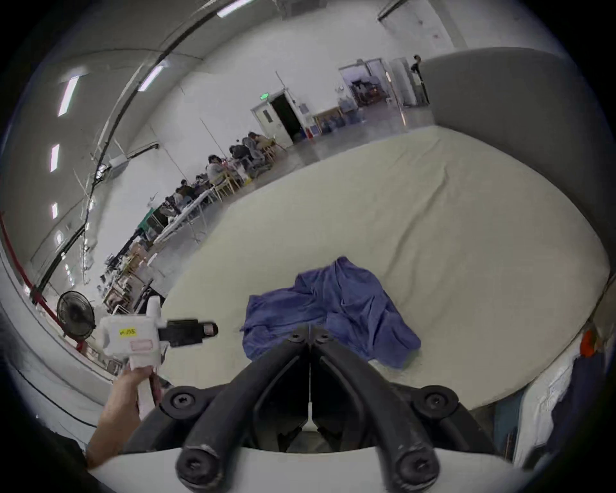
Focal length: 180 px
**Question:** What is the Euclidean distance between the surface at x=270, y=149 and the surface at x=422, y=137?
A: 17.11 m
B: 5.34 m
C: 9.56 m
D: 30.61 m
**Answer:** B

**Question:** Find the distance between the surface at x=300, y=103 and the camera.
A: 2.95 m
B: 5.21 m
**Answer:** B

**Question:** What's the range from the camera to the surface at x=422, y=137?
A: 0.87 m
B: 0.33 m
C: 0.53 m
D: 0.20 m
**Answer:** A

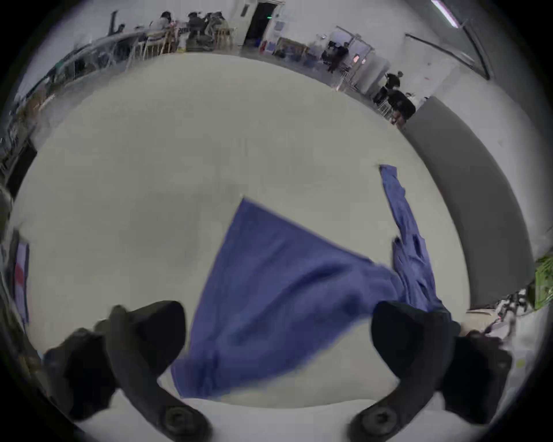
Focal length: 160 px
**Question:** What is the Euclidean distance between the surface at x=160, y=170 and the surface at x=169, y=116?
A: 0.18 m
B: 0.75 m
C: 0.47 m
D: 0.29 m
**Answer:** A

**Question:** Find the distance between the surface at x=360, y=214 and the camera.
A: 0.31 m
B: 0.21 m
**Answer:** A

**Question:** What's the range from the camera to the surface at x=195, y=221?
A: 0.31 m
B: 0.48 m
C: 0.13 m
D: 0.20 m
**Answer:** D

